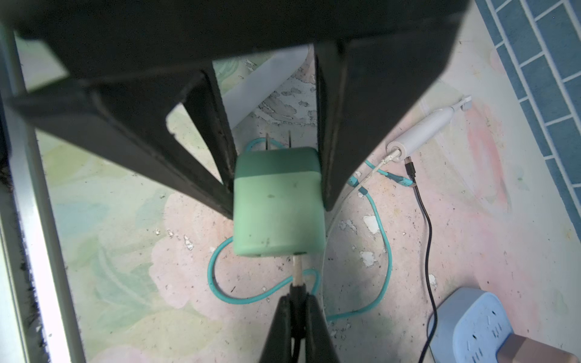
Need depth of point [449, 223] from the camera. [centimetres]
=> Approx. 27 cm.
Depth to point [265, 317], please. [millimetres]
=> Approx. 168 mm.
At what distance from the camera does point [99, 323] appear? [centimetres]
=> Approx. 13 cm.
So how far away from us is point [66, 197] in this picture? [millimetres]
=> Approx. 140 mm.
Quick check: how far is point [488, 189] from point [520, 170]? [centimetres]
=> Approx. 12 cm.
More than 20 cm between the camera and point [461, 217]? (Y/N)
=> Y.
